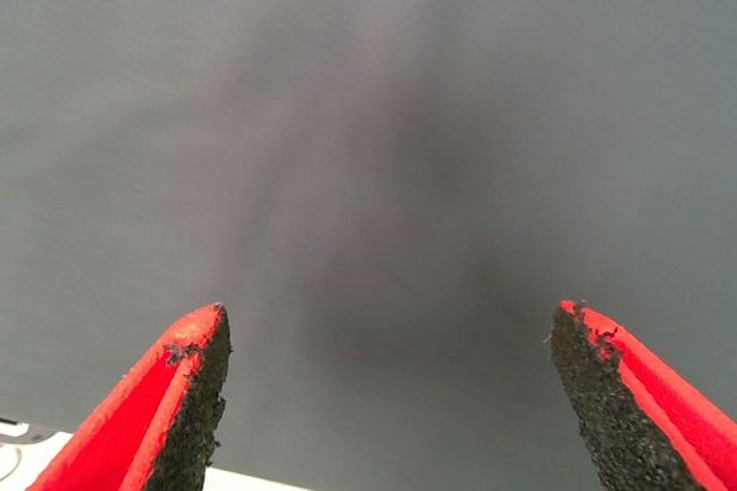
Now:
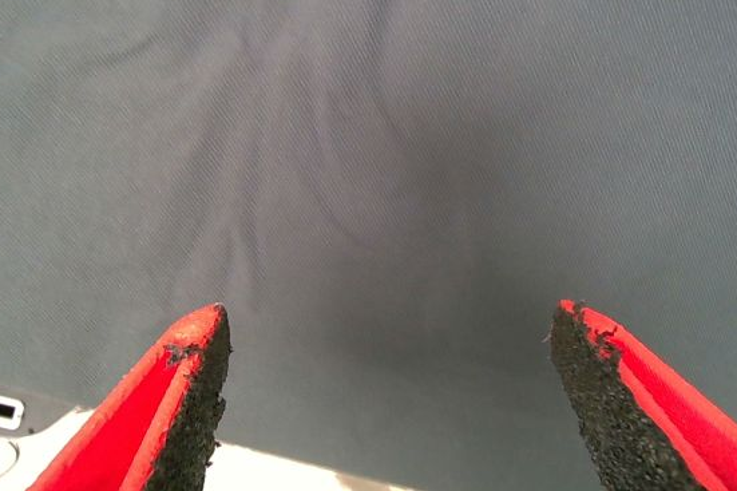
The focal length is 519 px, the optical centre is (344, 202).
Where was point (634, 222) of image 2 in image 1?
[679, 267]
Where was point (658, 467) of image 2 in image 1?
on the gripper
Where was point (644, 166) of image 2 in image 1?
[690, 213]
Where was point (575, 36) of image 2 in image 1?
[629, 89]
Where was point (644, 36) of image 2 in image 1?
[696, 89]
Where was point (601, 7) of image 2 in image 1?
[656, 61]
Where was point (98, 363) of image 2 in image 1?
hidden
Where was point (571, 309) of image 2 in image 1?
on the gripper
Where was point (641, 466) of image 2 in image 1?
on the gripper
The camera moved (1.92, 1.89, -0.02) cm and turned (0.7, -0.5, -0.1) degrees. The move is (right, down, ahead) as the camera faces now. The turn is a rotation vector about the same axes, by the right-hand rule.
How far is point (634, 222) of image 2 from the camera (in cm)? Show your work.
In image 1: (679, 267)
Lens distortion: small
Without the rotation = (679, 267) rotated by (-0.7, 0.5, 0.1) degrees = (686, 274)
Shift in x = 686 − 634 = 52 px
Pixels from centre = 686 − 344 = 342 px
Depth = (focal length × move right − pixels from centre × move ahead) ÷ shift = (519 × 1.92 − 342 × (-0.02)) ÷ 52 = (996.48 − (-6.84)) ÷ 52 = 1003.32 ÷ 52 = 19.3 cm
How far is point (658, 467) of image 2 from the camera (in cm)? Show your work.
In image 1: it moves with the camera, so can't triangulate
Estimated depth ≈ 6.8 cm
